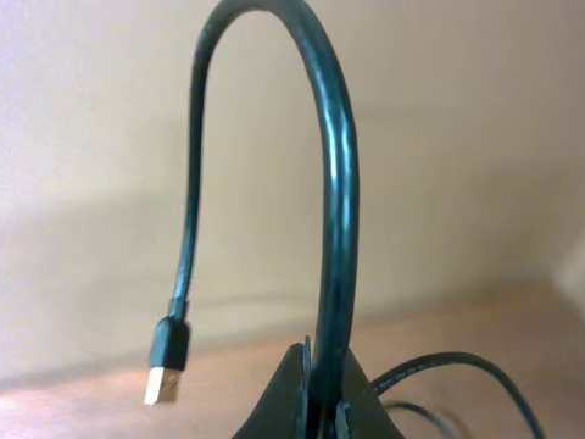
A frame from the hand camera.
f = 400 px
[request] Which one is more in the foreground, point (x=494, y=334) or point (x=429, y=29)? Reply in plain English.
[reply] Checking point (x=494, y=334) against point (x=429, y=29), the one with less depth is point (x=429, y=29).
[request] How much farther into the scene does point (x=441, y=379) lie than point (x=56, y=281) (inches)? No need to be exact. Reply in plain English.
[reply] The front-to-back separation from point (x=56, y=281) back to point (x=441, y=379) is 3 inches.
[request] Camera-wise, point (x=406, y=124) or point (x=70, y=257), which is closer? Reply in plain English.
[reply] In the comparison between point (x=406, y=124) and point (x=70, y=257), the closer to the camera is point (x=406, y=124).
[request] In this picture, how far from the camera is point (x=24, y=215) (inches)? No need to be exact. Reply in plain English.
[reply] The distance from the camera to point (x=24, y=215) is 10 inches.
[request] Any idea how far point (x=406, y=124) is from point (x=494, y=334) (inches)? No need to be exact. Reply in plain English.
[reply] Measured point to point, point (x=406, y=124) and point (x=494, y=334) are 11 inches apart.
